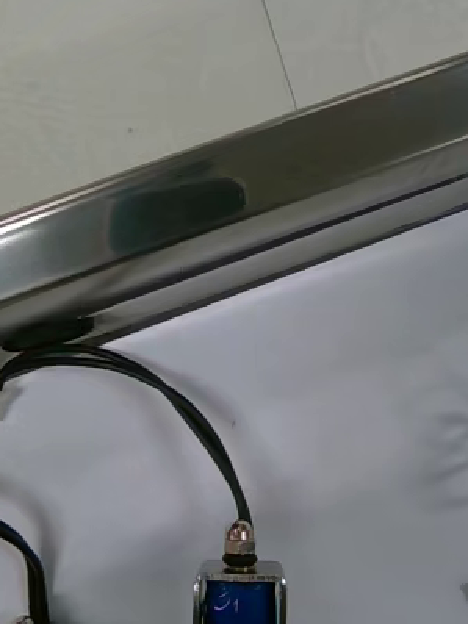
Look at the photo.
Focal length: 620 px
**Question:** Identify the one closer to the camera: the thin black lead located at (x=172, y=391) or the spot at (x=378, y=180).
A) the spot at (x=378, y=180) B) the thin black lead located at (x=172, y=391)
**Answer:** A)

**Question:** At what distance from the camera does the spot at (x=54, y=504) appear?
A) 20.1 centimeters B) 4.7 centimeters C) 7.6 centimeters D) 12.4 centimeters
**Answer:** D)

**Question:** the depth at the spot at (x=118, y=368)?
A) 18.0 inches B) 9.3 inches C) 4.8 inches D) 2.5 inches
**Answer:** C)

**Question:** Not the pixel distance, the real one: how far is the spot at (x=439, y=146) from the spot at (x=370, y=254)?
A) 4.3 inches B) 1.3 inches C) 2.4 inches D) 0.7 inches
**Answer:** B)

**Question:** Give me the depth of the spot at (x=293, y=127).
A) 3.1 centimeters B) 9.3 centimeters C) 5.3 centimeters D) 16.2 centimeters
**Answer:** B)

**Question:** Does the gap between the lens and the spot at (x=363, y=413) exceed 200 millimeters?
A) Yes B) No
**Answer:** B)

